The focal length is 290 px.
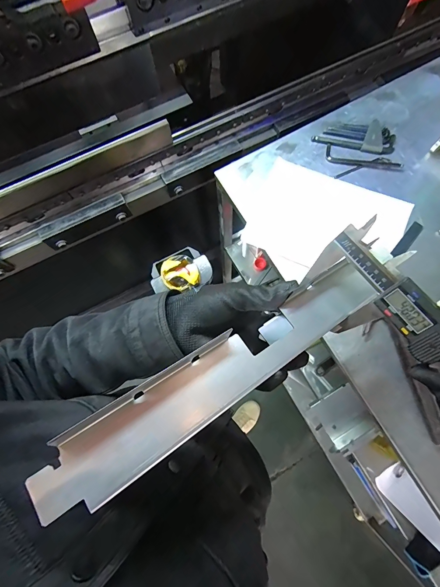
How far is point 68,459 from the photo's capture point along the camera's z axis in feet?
0.617

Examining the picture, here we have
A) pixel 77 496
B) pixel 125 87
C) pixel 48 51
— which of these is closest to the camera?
pixel 77 496

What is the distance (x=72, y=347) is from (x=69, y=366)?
0.075 feet

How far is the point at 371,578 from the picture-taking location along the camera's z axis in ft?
3.565

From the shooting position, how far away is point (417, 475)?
0.460m

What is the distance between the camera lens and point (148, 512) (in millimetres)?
246

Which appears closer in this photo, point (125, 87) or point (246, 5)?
point (125, 87)

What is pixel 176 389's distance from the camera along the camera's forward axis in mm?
222

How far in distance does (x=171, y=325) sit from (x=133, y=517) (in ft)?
0.532

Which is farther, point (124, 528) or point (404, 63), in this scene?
point (404, 63)

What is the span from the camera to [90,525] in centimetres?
22.2

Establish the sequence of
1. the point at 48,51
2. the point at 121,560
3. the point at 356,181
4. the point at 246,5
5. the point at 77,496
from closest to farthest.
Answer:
1. the point at 77,496
2. the point at 121,560
3. the point at 48,51
4. the point at 356,181
5. the point at 246,5

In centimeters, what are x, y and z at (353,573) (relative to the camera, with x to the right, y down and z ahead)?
(52.3, 109.8, 113.8)

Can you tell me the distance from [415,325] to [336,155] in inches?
20.21

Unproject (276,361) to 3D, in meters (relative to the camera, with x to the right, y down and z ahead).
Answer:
(0.048, 0.059, 0.248)

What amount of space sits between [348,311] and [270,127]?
60.7 centimetres

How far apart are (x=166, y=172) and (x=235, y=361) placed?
0.567m

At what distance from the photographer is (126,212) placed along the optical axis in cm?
69.4

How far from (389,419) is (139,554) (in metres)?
0.456

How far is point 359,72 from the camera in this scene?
0.707 m

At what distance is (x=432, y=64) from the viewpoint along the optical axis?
0.701 metres

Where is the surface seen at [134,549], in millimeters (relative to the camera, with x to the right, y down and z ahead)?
(-65, 192, 218)

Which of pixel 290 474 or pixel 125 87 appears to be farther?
pixel 290 474
